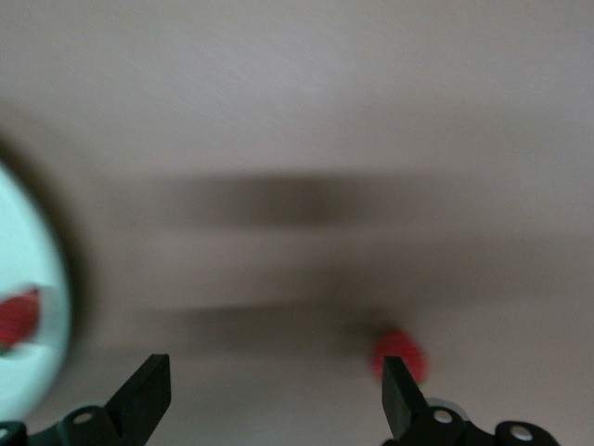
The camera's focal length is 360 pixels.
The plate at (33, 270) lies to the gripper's left.
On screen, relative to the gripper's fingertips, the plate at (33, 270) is higher.
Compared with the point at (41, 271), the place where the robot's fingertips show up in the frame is lower.
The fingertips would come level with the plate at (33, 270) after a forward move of 1.2in.
